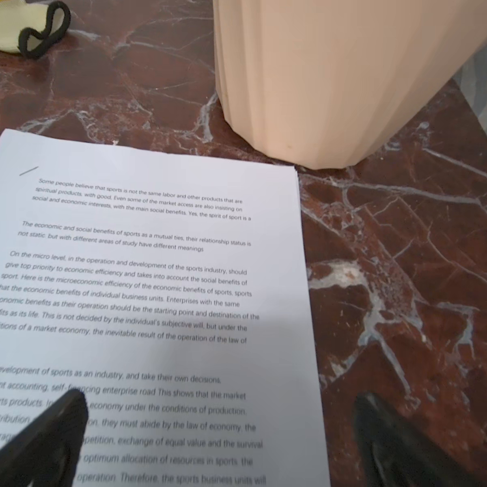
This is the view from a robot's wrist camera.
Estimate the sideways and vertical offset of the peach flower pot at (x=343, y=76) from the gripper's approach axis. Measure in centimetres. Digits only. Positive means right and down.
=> [6.5, -9.8]
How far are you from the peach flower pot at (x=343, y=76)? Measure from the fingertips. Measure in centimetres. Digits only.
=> 15.7
